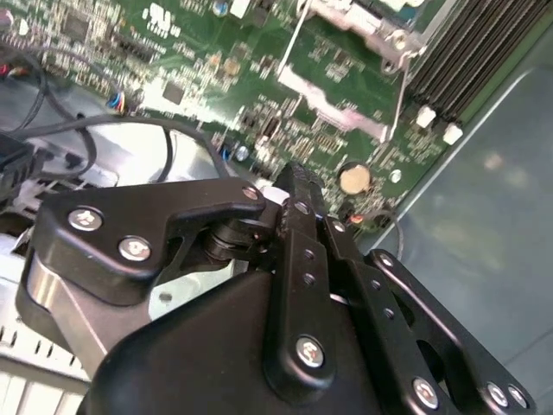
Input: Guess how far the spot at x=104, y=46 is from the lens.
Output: Approximately 18.6 centimetres
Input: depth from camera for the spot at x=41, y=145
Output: Approximately 22.9 centimetres
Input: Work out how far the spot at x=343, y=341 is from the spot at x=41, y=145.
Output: Approximately 24.0 centimetres
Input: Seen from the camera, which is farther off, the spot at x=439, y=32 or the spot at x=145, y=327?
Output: The spot at x=439, y=32
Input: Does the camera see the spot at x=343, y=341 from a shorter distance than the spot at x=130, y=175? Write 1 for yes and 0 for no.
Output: 1
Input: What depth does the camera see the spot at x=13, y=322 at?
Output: Approximately 17.5 centimetres
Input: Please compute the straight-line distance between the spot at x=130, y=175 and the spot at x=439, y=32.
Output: Approximately 21.0 centimetres
